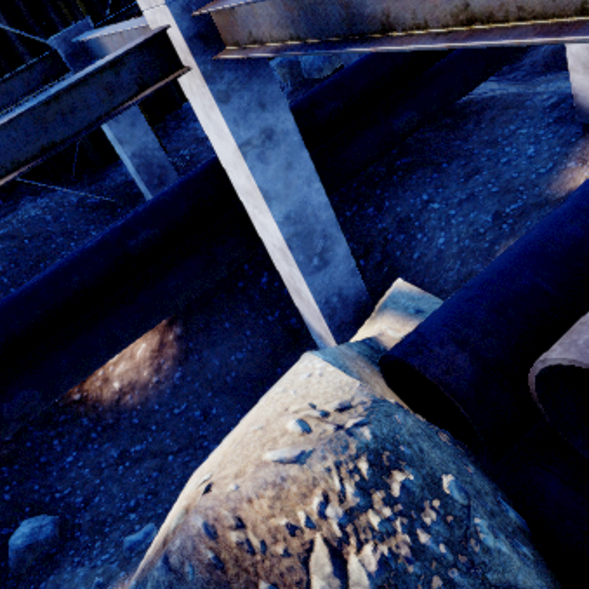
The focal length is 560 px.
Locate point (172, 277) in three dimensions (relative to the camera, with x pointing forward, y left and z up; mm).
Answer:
(7142, 1609, 241)

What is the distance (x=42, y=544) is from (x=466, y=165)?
25.5ft

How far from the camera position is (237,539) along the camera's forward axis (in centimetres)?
218

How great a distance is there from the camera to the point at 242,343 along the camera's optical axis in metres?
8.37

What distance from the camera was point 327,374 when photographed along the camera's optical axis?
10.3 ft

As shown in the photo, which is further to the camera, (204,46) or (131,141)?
(131,141)

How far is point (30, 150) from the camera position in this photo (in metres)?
4.14

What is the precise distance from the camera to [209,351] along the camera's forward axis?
8417mm

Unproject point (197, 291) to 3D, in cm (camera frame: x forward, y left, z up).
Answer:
(738, 133, 6)

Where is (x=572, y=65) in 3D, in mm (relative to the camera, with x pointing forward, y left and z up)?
(7591, -3696, 3098)

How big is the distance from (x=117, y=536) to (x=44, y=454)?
2.02m

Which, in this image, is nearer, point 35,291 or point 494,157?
point 35,291

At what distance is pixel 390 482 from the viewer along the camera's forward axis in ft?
8.18

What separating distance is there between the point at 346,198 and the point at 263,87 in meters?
4.20

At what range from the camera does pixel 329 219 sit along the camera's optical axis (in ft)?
18.3

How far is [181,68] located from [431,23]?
2.59 meters

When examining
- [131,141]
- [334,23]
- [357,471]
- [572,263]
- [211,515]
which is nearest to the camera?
[211,515]

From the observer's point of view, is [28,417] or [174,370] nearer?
[28,417]

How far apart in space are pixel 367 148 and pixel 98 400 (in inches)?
220

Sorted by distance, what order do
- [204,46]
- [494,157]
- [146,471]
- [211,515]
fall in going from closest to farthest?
[211,515] < [204,46] < [146,471] < [494,157]

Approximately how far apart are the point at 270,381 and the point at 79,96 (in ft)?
16.4

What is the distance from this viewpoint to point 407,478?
253cm

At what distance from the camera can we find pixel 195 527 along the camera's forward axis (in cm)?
212
